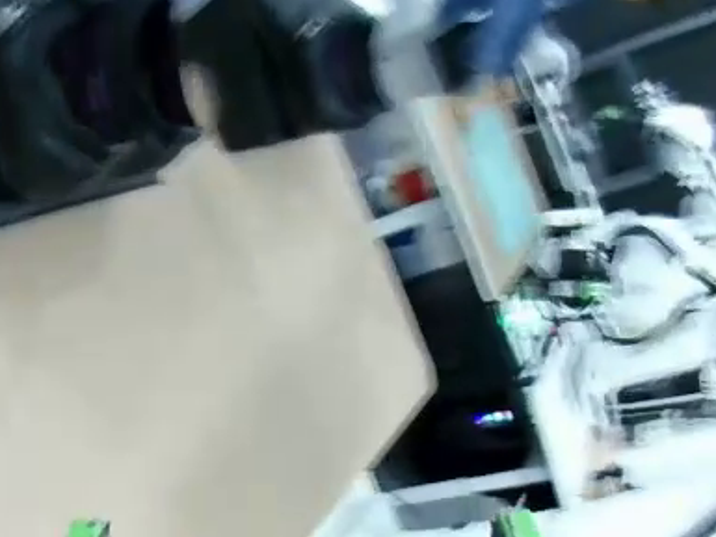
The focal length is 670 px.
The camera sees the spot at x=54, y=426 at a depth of 450 mm.
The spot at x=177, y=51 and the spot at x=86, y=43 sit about 77 mm from each other.
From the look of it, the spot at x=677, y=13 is 3575 mm from the camera.
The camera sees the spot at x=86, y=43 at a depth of 382 mm.
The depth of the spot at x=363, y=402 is 850 mm.
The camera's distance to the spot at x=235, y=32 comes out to 718 mm.
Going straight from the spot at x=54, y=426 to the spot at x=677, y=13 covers 4152 mm.
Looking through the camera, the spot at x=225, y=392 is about 627 mm away.
